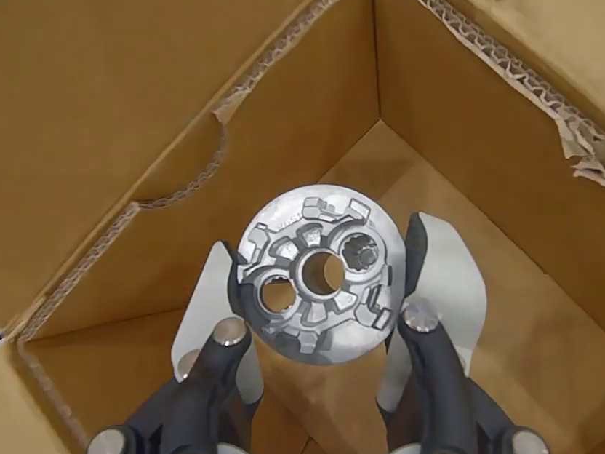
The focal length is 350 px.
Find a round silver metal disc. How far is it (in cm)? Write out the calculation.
Position in the image: (331, 319)
Edges: (321, 185), (321, 363)
Size in the image = 363 − 185 = 178 px
Physical size ≈ 5.5 cm
Depth = focal length × physical size / size in the image = 350 × 5.5 / 178 = 10.8 cm
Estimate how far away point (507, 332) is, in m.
0.261
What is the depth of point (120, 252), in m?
0.170
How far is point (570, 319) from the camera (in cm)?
25.2
